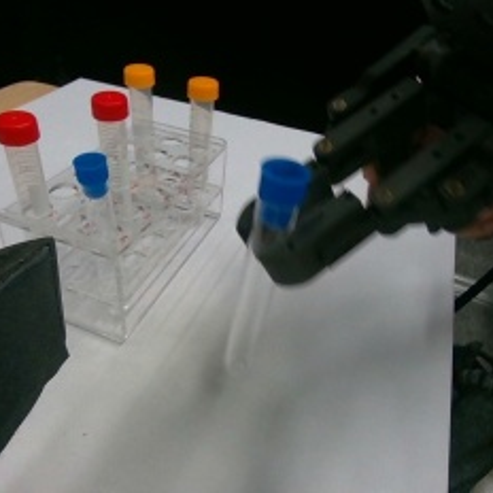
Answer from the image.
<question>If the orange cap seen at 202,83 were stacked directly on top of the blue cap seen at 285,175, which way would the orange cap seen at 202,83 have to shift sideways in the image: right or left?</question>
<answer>right</answer>
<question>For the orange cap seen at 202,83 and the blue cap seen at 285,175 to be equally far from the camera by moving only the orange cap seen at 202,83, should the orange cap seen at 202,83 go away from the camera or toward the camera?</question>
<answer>toward the camera</answer>
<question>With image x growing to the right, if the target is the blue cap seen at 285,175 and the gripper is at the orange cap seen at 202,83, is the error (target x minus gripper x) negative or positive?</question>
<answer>positive</answer>
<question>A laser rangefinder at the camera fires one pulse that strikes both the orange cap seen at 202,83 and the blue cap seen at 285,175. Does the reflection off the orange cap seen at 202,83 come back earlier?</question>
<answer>no</answer>
